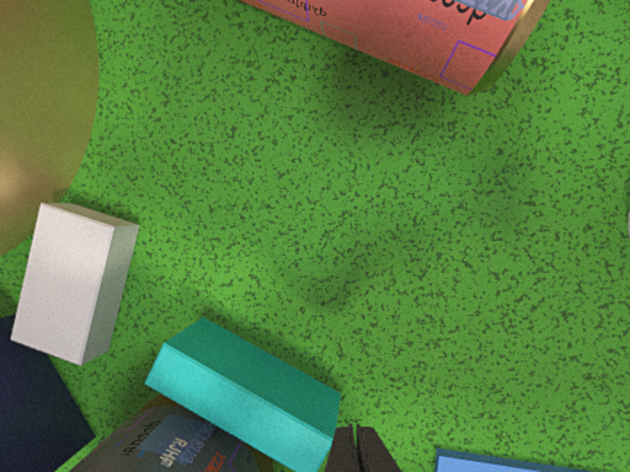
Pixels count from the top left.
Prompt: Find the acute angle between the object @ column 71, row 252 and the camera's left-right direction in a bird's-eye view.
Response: 73 deg

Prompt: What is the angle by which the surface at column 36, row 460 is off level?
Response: 90 deg

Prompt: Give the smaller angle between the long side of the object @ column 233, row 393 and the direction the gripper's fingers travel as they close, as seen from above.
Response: 27 deg

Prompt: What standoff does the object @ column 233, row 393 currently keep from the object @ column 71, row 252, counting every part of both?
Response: 3.3 centimeters

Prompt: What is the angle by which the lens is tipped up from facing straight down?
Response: 8 deg

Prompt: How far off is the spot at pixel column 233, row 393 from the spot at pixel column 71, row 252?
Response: 8.1 centimeters

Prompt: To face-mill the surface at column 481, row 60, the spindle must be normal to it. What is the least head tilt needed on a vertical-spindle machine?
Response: 63 deg

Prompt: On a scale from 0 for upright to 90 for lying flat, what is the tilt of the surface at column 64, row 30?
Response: 0 deg

